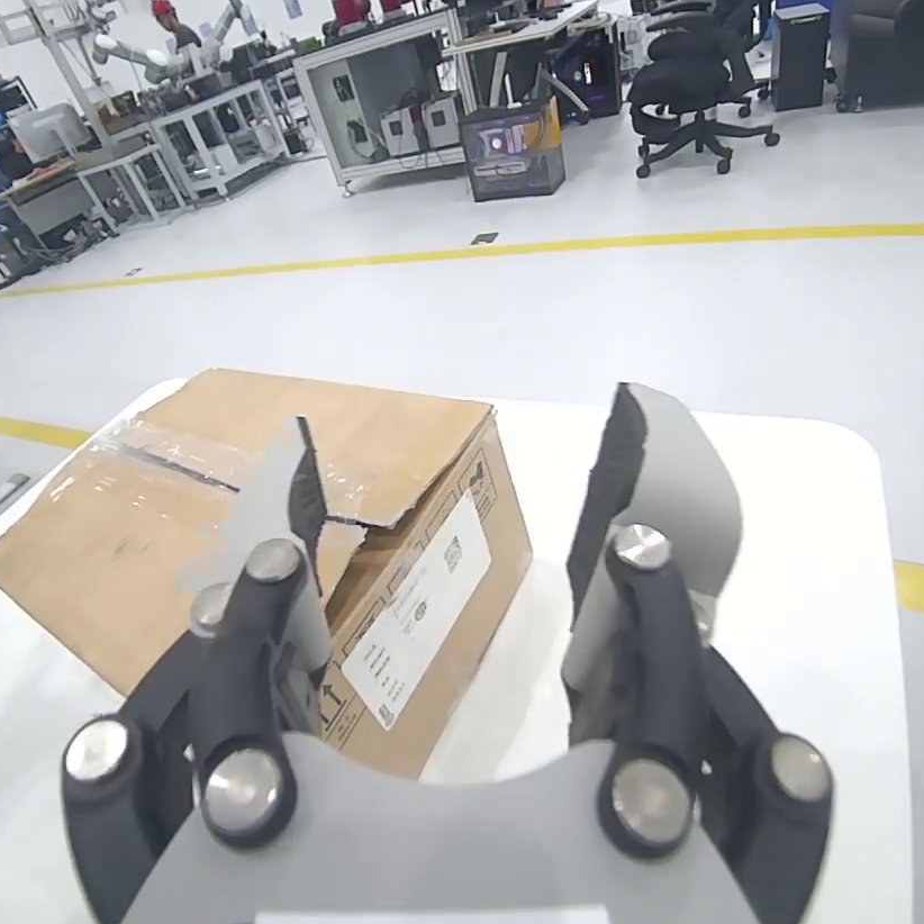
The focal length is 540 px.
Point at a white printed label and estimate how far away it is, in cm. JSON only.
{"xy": [397, 648], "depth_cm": 30.4}
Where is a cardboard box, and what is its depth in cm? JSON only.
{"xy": [422, 553], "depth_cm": 30.8}
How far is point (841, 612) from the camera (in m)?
0.356
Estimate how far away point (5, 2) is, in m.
4.371
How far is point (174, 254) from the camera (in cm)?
370.0
